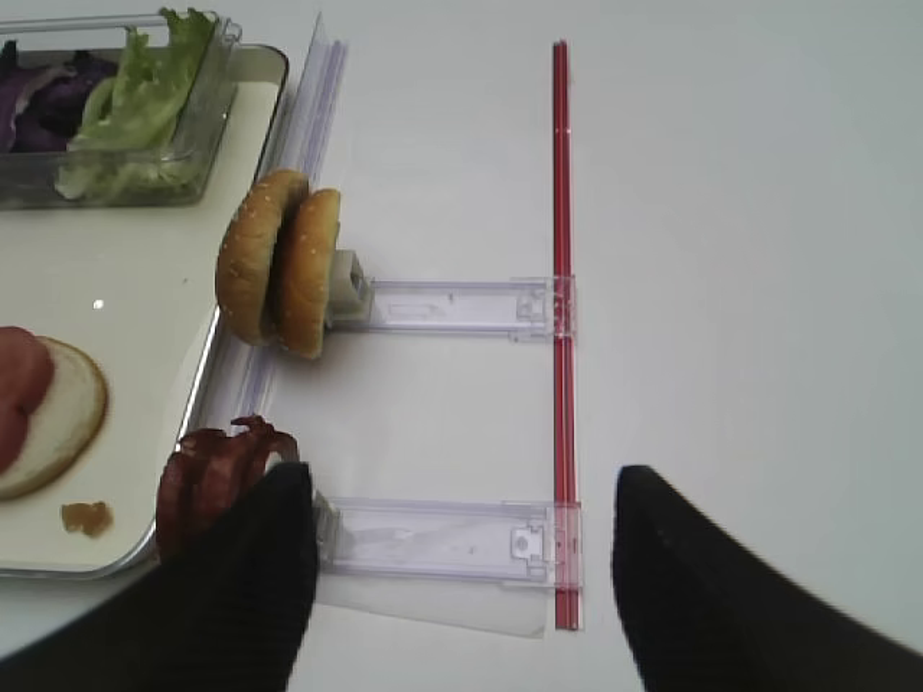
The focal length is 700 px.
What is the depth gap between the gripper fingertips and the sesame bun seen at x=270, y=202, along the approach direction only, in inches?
That'd be 8.9 in.
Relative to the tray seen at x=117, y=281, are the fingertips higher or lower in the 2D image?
In the 2D image, the fingertips appear lower than the tray seen at x=117, y=281.
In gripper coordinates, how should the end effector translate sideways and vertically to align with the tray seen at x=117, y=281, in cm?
It's 20.4 cm left and 5.7 cm down.
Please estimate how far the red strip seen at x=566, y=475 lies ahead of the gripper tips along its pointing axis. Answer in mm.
190 mm.
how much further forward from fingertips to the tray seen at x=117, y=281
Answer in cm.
30.2 cm more.
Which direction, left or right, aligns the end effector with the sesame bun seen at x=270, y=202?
That's left.
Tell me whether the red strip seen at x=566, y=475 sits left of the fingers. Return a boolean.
false
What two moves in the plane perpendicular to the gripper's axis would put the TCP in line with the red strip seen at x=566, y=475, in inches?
Shift 2.0 in right and 4.7 in down.
